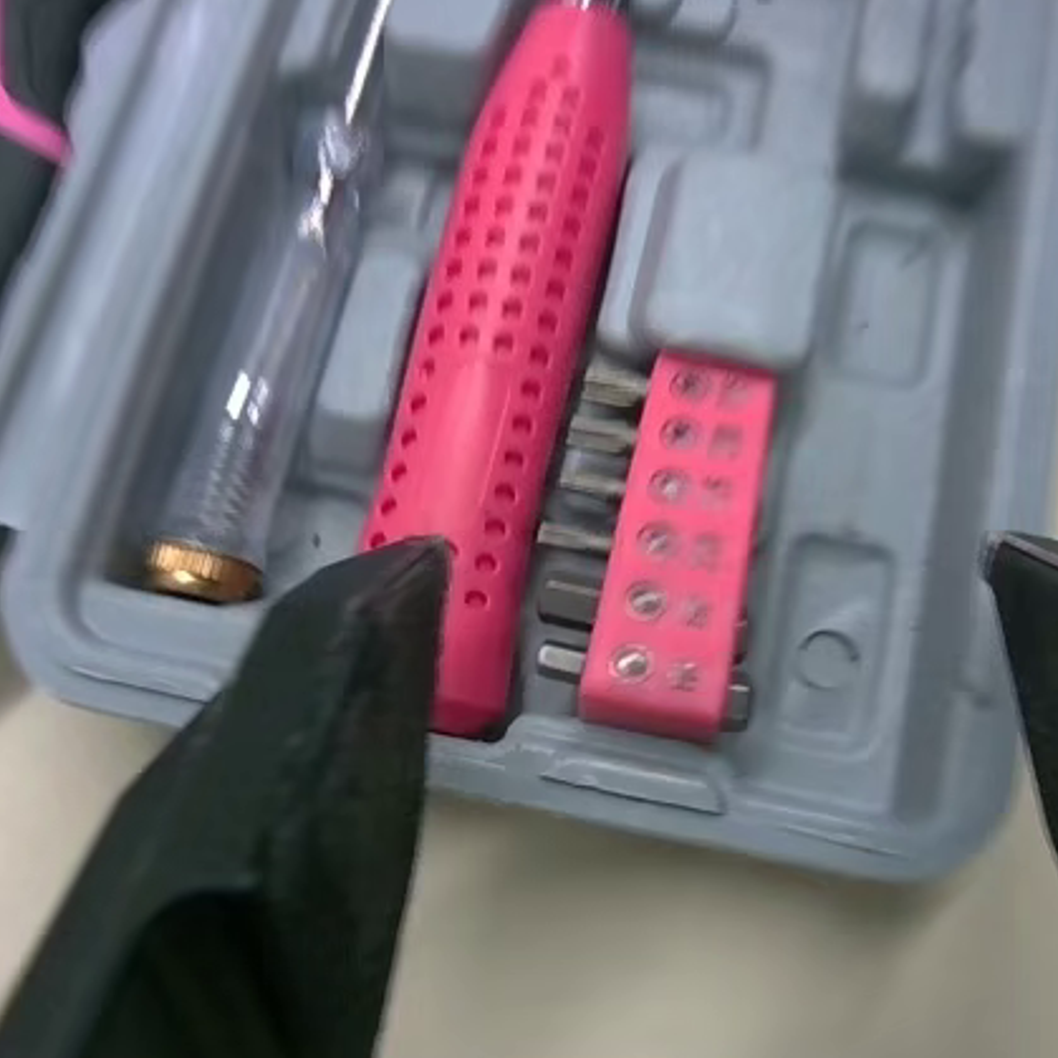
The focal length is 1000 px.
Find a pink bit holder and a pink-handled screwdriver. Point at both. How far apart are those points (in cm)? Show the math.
Pink bit holder: pixel (672, 534), depth: about 12.2 cm
Pink-handled screwdriver: pixel (503, 344), depth: about 12.8 cm
Difference across the image: about 3.3 cm
Depth difference = 12.8 - 12.2 = 0.6 cm
Total distance = sqrt(difference across the image^2 + depth difference^2) = sqrt(3.3^2 + 0.6^2) = 3.4 cm
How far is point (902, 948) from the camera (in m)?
0.13
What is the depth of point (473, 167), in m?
0.13
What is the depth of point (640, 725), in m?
0.12
